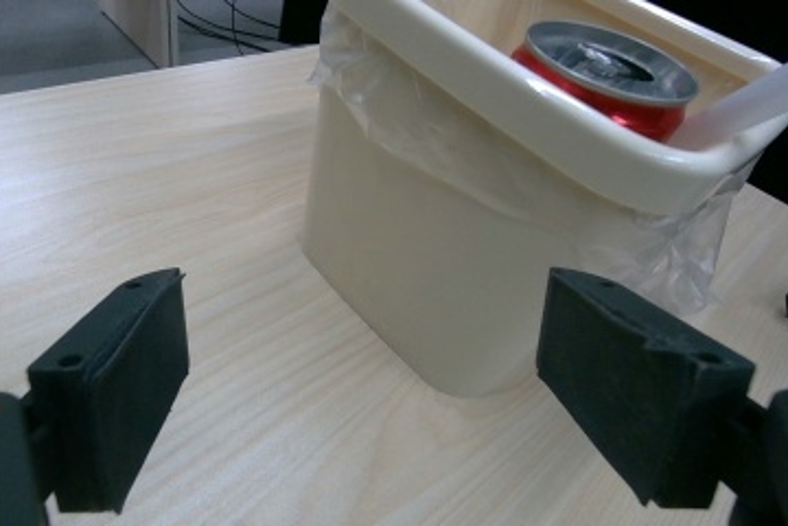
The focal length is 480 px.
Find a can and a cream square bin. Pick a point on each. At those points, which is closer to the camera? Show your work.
Can: pixel (600, 64), depth ≈ 15.0 cm
Cream square bin: pixel (436, 253), depth ≈ 19.3 cm
Depths: 15.0 < 19.3
Answer: can
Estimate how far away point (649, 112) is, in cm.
13.2
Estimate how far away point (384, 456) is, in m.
0.21
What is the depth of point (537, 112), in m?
0.13
